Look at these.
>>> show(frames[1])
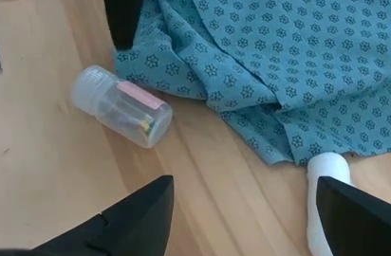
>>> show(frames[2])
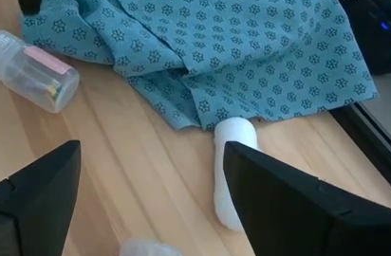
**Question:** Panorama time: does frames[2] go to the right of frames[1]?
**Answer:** yes

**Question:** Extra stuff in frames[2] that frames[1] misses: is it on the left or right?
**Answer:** right

